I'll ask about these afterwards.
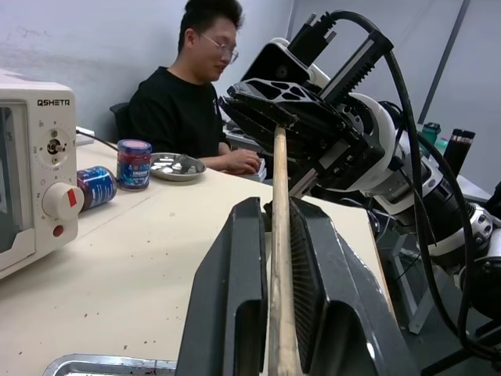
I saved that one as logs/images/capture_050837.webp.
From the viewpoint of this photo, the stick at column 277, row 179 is 10.4 centimeters away.
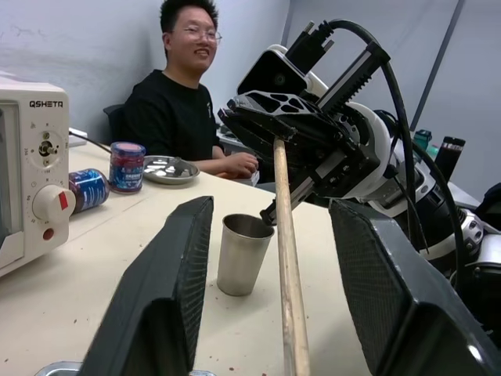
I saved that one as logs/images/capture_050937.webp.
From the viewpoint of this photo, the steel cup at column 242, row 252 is 34.6 centimeters away.
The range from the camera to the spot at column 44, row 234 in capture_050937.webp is 31.9 centimeters.
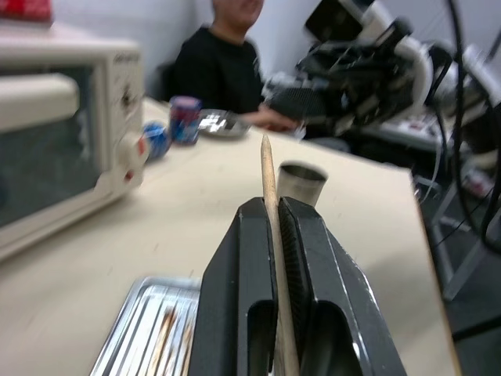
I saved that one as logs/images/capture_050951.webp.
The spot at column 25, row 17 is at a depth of 30.8 centimeters.
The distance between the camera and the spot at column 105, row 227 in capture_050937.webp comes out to 44.0 centimeters.
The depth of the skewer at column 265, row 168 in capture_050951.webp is 12.1 centimeters.
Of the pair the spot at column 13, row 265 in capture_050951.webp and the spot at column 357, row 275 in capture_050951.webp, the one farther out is the spot at column 13, row 265 in capture_050951.webp.
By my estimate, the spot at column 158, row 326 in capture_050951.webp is 24.7 centimeters from the camera.
